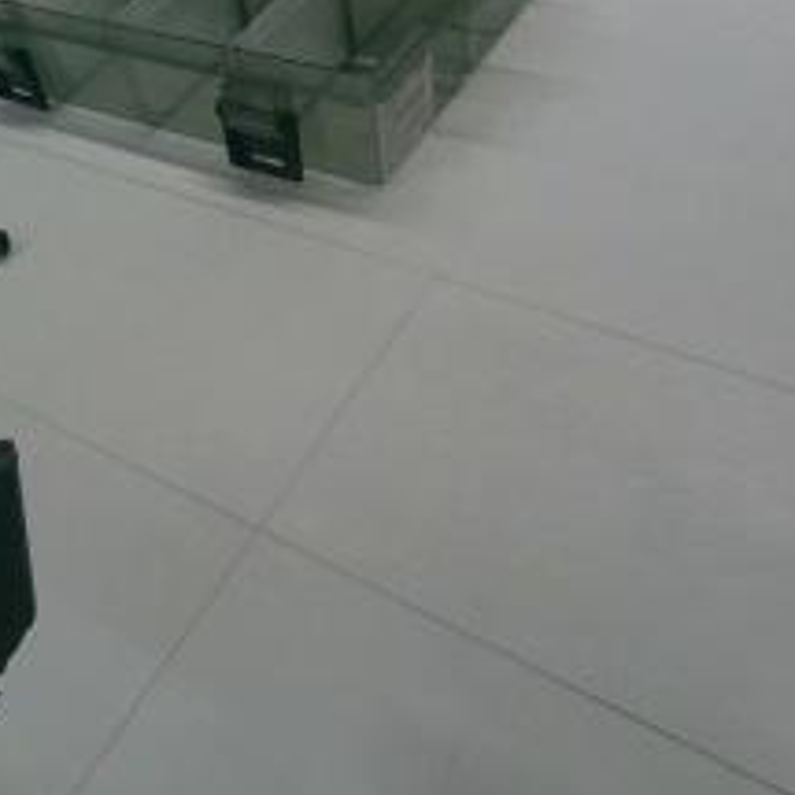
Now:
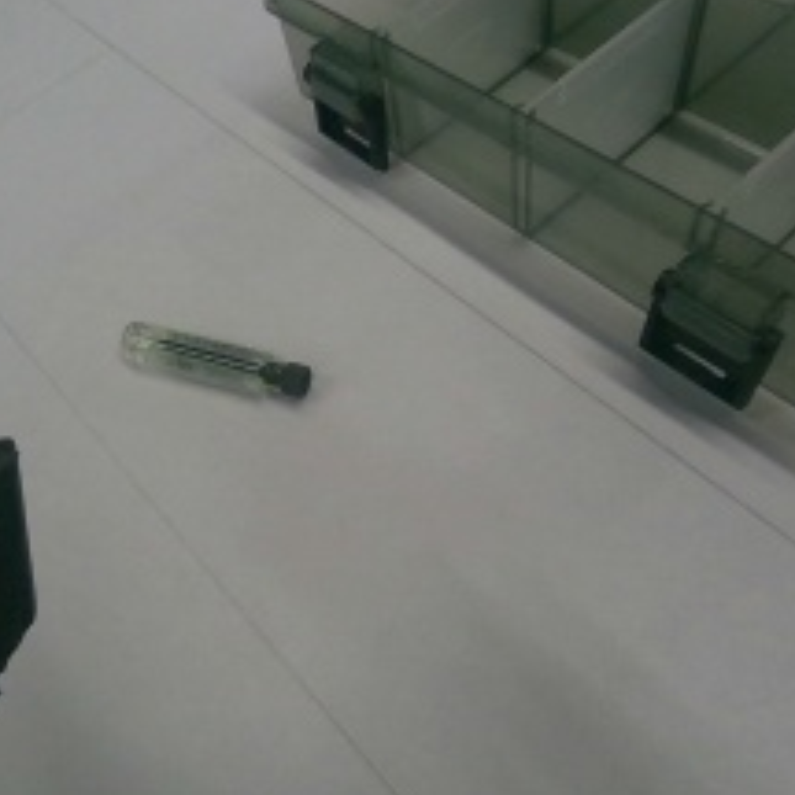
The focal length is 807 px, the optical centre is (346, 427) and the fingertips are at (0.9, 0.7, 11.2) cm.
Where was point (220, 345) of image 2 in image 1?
out of view
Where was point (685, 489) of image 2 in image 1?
[274, 238]
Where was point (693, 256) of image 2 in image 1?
[228, 80]
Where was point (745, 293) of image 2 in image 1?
[257, 91]
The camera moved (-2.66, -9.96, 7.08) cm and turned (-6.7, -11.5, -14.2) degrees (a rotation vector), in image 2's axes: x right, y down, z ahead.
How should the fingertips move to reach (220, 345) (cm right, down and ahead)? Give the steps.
In image 1: out of view, so can't triangulate
Depth by eye ≈ 20.5 cm
Right of the camera = (x - centre x) · depth / focal length = (220 - 346) · 20.5 / 807 = -3.2 cm
Down from the camera = (y - centre y) · depth / focal length = (345 - 427) · 20.5 / 807 = -2.1 cm
Offset = (right, down, depth) - fingertips = (-3.2, -2.1, 20.5) - (0.9, 0.7, 11.2) = (-4.1, -2.8, 9.3) cm
Would the fingertips close on that exact spot? no
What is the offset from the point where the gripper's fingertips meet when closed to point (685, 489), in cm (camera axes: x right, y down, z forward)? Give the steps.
In image 1: (274, 238)
Lens distortion: small
Without the rotation = (274, 238) rotated by (6.7, 11.5, 14.2) degrees = (498, 142)
Shift in y = 142 - 489 = -347 px
Pixels from centre = 142 - 427 = -285 px
Depth = (focal length · move down - pixels from centre · move ahead) / shift = (807 · (-9.96) - (-285) · 7.08) / (-347) = (-8037.72 - (-2017.8)) / (-347) = -6019.92 / (-347) = 17.3 cm
Right of the camera = (x - centre x) · depth / focal length = (685 - 346) · 17.3 / 807 = 7.3 cm
Down from the camera = (y - centre y) · depth / focal length = (489 - 427) · 17.3 / 807 = 1.3 cm
Offset = (right, down, depth) - fingertips = (7.3, 1.3, 17.3) - (0.9, 0.7, 11.2) = (6.4, 0.6, 6.1) cm
Would the fingertips close on that exact spot? no
